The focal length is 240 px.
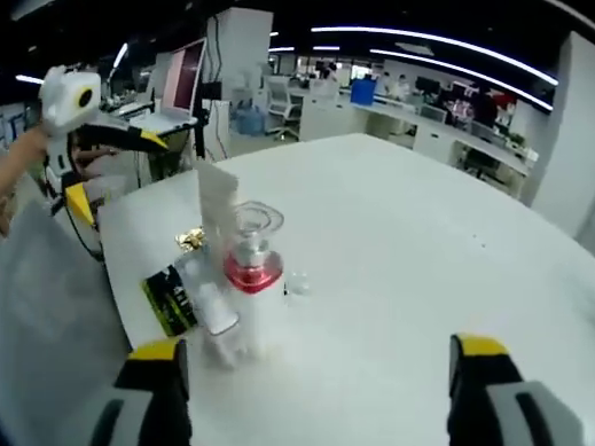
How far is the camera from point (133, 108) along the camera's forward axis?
3.522 ft

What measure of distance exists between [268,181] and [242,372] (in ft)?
1.46

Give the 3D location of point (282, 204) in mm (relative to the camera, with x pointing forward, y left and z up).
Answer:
(491, 31, 37)

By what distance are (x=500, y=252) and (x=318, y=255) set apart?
1.375 feet

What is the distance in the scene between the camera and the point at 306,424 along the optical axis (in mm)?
166

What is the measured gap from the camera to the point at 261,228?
149mm

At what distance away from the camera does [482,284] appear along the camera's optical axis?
0.32m

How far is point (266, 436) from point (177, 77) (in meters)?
0.89

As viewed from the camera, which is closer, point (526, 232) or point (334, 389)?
point (334, 389)

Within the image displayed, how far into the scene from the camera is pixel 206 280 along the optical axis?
165 millimetres

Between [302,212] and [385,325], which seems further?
[302,212]

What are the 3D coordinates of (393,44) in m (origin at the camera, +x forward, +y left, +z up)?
(3.833, -1.953, 3.912)

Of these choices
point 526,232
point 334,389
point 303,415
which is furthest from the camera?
point 526,232

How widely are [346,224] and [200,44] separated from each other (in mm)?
624

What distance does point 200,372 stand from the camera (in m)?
0.20

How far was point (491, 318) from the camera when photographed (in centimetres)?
25.8

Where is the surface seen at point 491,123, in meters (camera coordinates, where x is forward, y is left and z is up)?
(2.724, -3.089, 1.691)

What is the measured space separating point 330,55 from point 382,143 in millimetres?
4965

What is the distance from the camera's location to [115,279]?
11.37 inches

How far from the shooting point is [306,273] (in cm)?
33.6

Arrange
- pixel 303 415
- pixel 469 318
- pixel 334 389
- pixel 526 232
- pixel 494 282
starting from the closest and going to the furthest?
pixel 303 415 → pixel 334 389 → pixel 469 318 → pixel 494 282 → pixel 526 232

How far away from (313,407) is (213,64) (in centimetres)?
474.0
